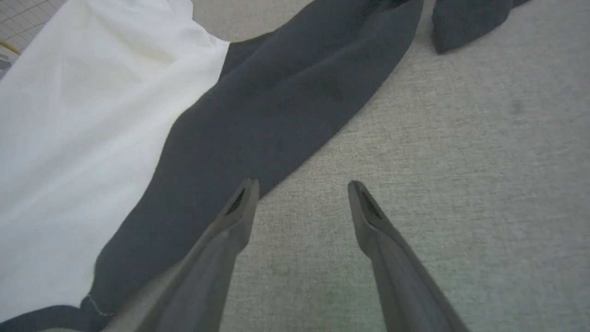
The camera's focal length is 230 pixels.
Along the camera's viewing axis, point (239, 107) is 15.7 cm out.
Comparing point (217, 251) and point (381, 100), the more distant object is point (381, 100).
From the viewpoint of this photo, point (268, 118) is 15.5 cm away.
The depth of point (257, 32) exceeds that of point (453, 242) by 7.2 cm.
